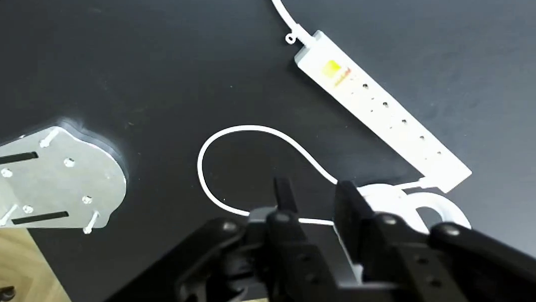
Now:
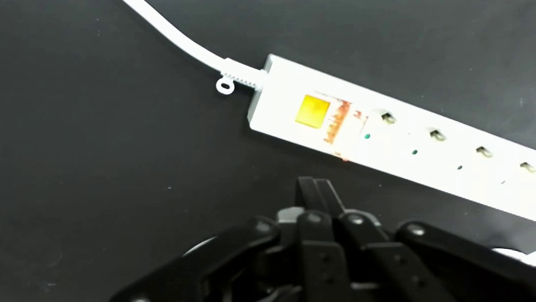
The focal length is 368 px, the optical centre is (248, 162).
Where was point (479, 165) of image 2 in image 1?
[400, 129]
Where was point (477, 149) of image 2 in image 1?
[402, 120]
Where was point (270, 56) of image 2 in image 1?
[319, 31]
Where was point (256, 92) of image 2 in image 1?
[305, 48]
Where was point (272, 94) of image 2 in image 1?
[315, 53]
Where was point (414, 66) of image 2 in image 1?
[388, 65]
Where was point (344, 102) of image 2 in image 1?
[348, 69]
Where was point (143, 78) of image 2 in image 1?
[246, 17]
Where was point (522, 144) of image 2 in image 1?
[425, 127]
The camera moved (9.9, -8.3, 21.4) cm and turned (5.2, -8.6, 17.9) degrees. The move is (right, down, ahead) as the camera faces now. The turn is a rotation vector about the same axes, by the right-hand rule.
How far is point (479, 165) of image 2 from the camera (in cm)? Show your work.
In image 1: (400, 129)
Lens distortion: small
Corrected for the turn = (400, 129) rotated by (-5.2, 8.6, -17.9) degrees = (453, 104)
Disparity in y = 104 - 165 = -61 px
Pixels from centre = 104 - 162 = -58 px
Depth = (focal length · move down - pixels from centre · move ahead) / disparity = (368 · (-8.3) - (-58) · 21.4) / (-61) = (-3054.4 - (-1241.2)) / (-61) = -1813.2 / (-61) = 29.7 cm
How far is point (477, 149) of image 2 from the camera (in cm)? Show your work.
In image 1: (402, 120)
Lens distortion: small
Corrected for the turn = (402, 120) rotated by (-5.2, 8.6, -17.9) degrees = (451, 94)
Disparity in y = 94 - 149 = -55 px
Pixels from centre = 94 - 162 = -68 px
Depth = (focal length · move down - pixels from centre · move ahead) / disparity = (368 · (-8.3) - (-68) · 21.4) / (-55) = (-3054.4 - (-1455.2)) / (-55) = -1599.2 / (-55) = 29.1 cm
